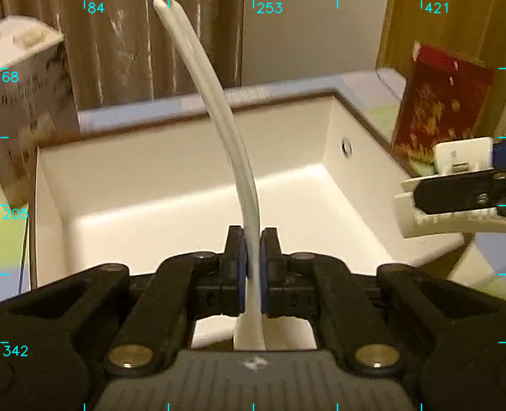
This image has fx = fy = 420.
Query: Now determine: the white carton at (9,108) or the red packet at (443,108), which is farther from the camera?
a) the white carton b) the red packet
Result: b) the red packet
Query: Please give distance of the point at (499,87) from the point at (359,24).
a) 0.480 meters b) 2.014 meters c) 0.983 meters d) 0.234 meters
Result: a) 0.480 meters
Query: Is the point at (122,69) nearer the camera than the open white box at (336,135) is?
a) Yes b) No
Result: b) No
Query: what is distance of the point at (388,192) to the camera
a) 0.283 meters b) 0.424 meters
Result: b) 0.424 meters
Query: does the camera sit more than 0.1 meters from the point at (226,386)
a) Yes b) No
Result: b) No
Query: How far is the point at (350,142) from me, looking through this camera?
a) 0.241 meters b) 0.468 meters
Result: b) 0.468 meters
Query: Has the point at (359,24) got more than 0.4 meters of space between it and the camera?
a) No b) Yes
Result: b) Yes
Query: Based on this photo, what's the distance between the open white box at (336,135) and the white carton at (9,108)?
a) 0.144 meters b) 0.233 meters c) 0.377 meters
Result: c) 0.377 meters
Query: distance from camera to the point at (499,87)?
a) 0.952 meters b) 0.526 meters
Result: a) 0.952 meters
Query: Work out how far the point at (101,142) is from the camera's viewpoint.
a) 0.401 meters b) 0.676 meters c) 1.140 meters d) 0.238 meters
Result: a) 0.401 meters
